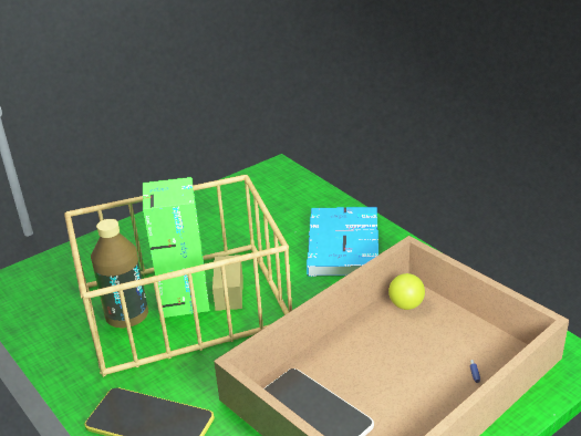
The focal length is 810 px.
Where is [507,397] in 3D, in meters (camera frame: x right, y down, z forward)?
(0.293, 0.243, 1.078)

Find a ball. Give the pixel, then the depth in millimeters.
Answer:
[406, 291], 1239 millimeters

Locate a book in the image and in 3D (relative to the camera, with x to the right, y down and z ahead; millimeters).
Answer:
[341, 240], at (88, 39, 1406)

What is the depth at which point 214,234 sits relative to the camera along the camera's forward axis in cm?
148.1

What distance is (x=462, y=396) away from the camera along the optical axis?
1116 millimetres

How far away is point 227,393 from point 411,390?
0.26m

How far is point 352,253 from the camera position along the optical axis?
54.04 inches

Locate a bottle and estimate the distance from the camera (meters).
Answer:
(115, 270), 1.221 meters

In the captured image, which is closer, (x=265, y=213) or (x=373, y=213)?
(x=265, y=213)

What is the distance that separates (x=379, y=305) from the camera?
1.29 m

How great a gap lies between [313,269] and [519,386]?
0.41 m

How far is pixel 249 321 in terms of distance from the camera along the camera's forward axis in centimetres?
127.8

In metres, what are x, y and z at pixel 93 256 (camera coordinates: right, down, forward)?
(-0.290, 0.057, 1.229)

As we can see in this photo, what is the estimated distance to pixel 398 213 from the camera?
9.107ft

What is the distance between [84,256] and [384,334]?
55.6 centimetres

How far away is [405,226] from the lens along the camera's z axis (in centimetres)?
270.8

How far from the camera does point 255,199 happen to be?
1.31 metres

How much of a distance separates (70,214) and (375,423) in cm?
56.8

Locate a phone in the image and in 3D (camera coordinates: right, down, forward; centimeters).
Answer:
(149, 422), at (-18.8, 27.4, 110.8)
